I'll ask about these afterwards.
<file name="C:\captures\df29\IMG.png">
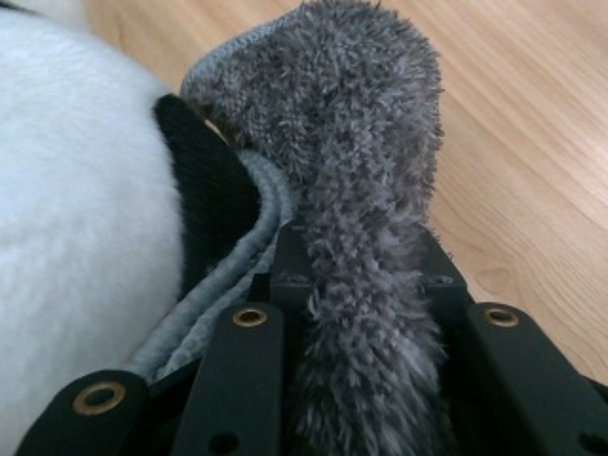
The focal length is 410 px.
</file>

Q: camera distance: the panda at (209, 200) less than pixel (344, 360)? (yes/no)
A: no
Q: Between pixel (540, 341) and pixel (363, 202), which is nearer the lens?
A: pixel (540, 341)
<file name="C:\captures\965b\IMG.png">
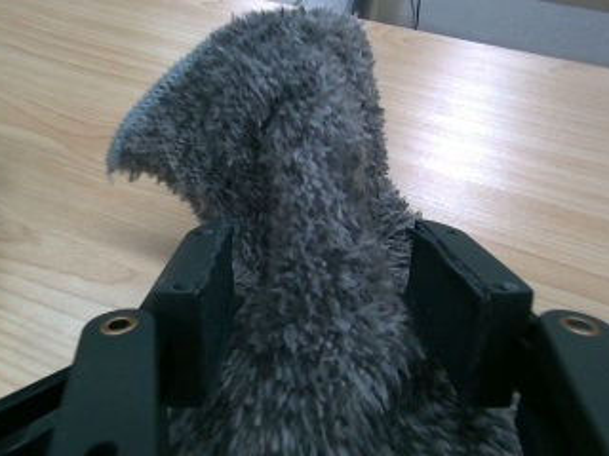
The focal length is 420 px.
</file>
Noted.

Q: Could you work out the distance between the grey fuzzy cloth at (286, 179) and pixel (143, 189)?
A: Straight line: 10.8 cm.
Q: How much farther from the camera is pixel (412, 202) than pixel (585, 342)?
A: My estimate is 11.8 cm.
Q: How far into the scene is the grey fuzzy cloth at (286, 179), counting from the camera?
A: Maybe 9.2 cm.
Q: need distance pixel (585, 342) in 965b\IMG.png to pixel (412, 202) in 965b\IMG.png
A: It comes to 12.1 cm.
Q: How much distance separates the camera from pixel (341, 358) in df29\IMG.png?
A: That's 7.0 cm.
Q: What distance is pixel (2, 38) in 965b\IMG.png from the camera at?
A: Maybe 25.7 cm.
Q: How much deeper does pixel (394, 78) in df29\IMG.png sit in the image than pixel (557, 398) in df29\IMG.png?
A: It's 5.1 cm farther away.
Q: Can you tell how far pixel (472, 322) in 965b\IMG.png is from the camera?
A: Its depth is about 7.3 cm.
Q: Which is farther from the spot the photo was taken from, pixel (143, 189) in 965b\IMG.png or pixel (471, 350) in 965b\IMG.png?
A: Pixel (143, 189) in 965b\IMG.png.
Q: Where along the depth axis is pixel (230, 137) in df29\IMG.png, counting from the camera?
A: 13.7 cm or so.
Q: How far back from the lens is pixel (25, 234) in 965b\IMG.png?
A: I'd say 15.8 cm.
